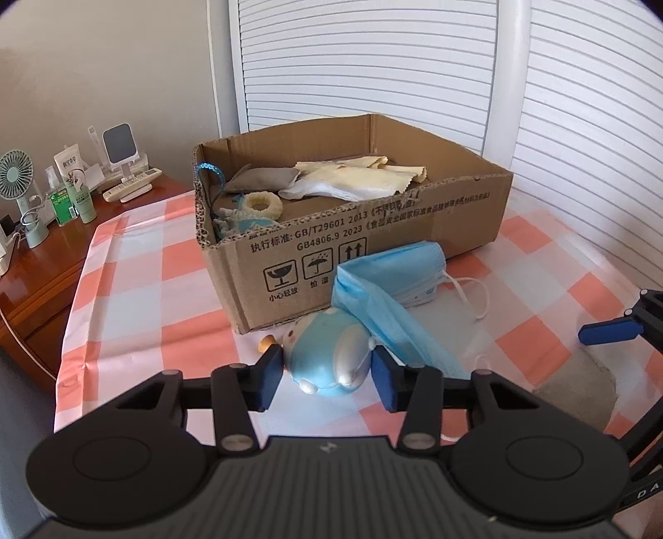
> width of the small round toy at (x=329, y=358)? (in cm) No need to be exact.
Probably around 4 cm.
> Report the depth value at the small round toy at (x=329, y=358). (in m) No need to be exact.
It's about 0.13 m away.
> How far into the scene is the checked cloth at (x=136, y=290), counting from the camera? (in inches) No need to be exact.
The camera is 10 in from the checked cloth at (x=136, y=290).
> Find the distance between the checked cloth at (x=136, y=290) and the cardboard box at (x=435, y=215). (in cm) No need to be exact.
approx 26 cm
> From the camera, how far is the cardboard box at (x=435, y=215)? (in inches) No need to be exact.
About 8 in from the camera.
